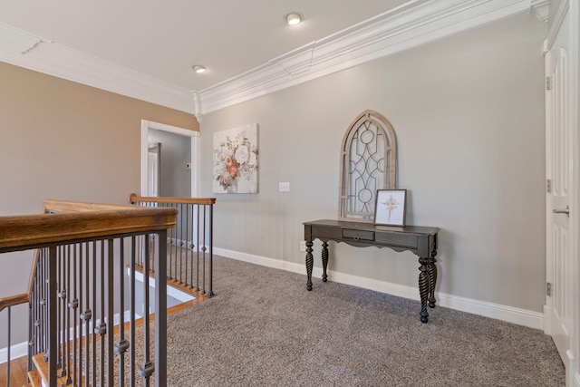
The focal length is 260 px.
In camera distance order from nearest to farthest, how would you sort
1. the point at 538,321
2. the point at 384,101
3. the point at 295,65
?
the point at 538,321 → the point at 384,101 → the point at 295,65

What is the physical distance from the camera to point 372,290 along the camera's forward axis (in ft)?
8.48

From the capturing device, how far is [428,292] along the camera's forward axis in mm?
2031

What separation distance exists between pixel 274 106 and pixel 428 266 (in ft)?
8.28

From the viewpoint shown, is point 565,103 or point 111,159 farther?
point 111,159

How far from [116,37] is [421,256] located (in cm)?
353

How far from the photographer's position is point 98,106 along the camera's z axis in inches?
129

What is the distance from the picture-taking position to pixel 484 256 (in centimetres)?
209

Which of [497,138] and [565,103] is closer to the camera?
[565,103]

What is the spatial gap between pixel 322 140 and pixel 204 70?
6.01ft

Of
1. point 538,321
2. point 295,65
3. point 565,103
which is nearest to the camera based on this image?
point 565,103

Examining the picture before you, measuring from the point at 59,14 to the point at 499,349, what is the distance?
4289 millimetres

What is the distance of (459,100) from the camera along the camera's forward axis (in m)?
2.18

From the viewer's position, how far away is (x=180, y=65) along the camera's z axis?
3.29m

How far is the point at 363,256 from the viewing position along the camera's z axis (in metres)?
2.66

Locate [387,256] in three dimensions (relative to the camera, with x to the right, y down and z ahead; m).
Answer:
(0.93, 0.60, 2.52)

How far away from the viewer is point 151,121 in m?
3.76

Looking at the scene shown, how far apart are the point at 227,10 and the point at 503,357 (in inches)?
127

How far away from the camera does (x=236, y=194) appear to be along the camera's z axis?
151 inches

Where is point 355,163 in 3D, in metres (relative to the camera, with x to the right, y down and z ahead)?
(0.68, -0.31, 2.72)

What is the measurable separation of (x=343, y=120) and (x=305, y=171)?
71cm

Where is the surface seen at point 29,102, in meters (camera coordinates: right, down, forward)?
(-2.75, -0.96, 2.79)

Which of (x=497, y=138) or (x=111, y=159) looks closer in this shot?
(x=497, y=138)
